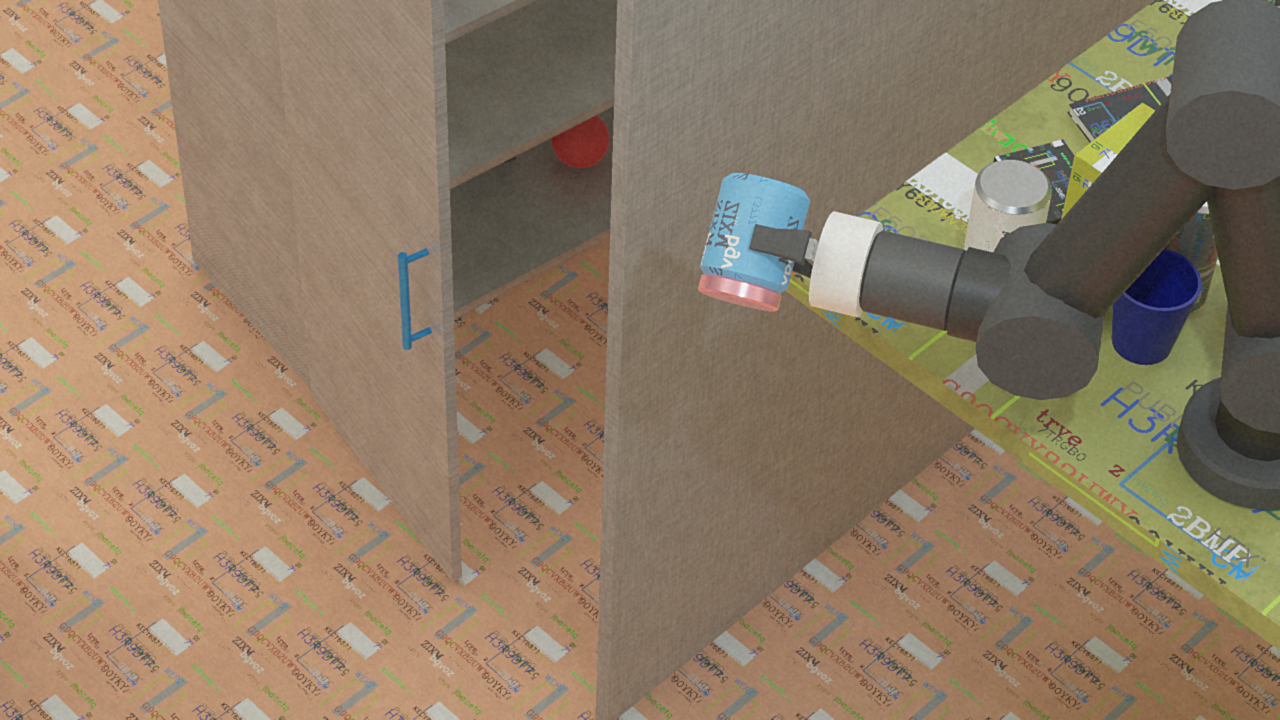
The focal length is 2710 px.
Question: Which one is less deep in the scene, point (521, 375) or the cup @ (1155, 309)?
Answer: The cup @ (1155, 309), I think.

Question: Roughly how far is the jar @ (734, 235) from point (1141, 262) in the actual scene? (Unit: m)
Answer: They're about 0.33 metres apart.

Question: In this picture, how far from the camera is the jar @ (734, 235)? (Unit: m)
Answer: Its depth is about 2.19 metres.

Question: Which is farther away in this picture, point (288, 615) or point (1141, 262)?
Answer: Point (288, 615) is further.

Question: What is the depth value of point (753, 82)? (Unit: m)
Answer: It's roughly 2.58 metres from the lens.

